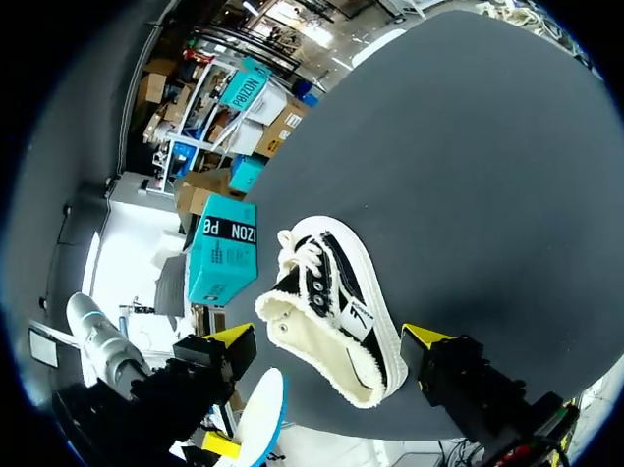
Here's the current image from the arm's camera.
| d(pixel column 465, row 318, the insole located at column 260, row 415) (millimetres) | 222 |
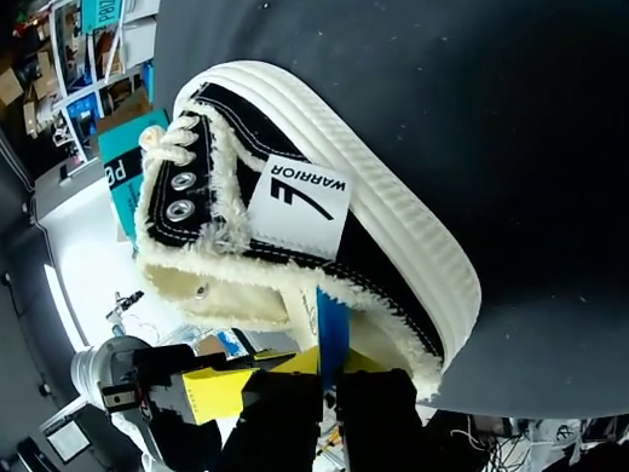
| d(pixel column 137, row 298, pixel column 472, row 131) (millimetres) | 1971 |
